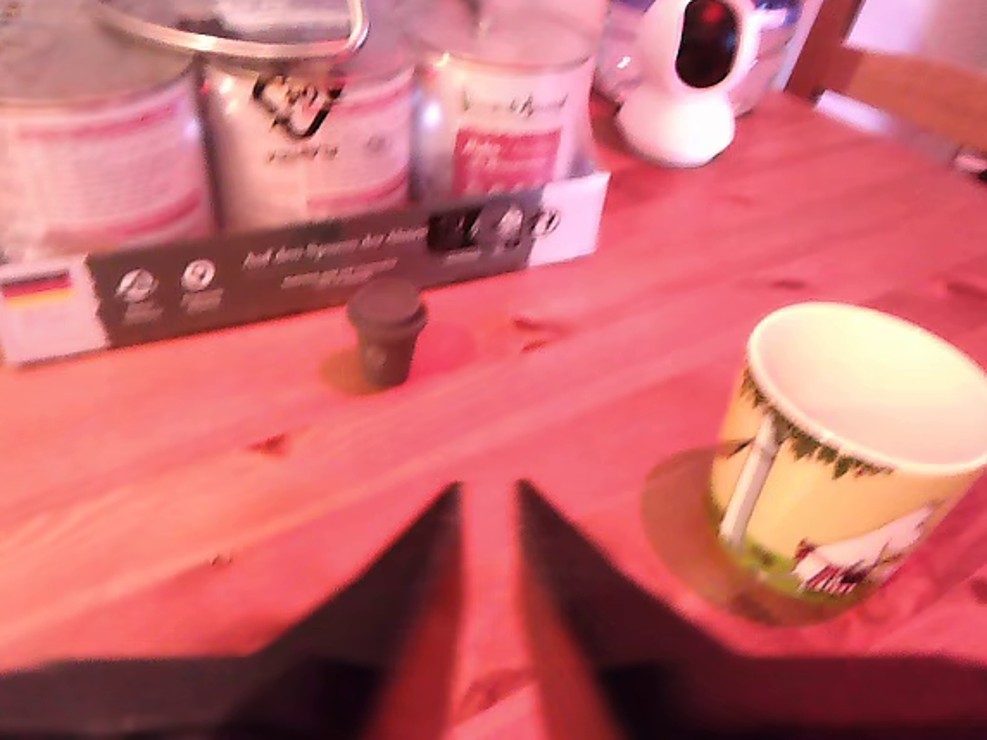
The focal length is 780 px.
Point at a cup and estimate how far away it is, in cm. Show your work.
Position in the image: (861, 425)
Endpoints: (811, 599), (898, 320)
Span in pixels = √((898 - 811)² + (599 - 320)²) = 292 px
Real span ≈ 10.5 cm
Distance = focal length · real span / span in pixels = 780 · 10.5 / 292 = 28.0 cm
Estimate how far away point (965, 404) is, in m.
0.26
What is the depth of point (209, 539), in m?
0.28
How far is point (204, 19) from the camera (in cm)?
36.4
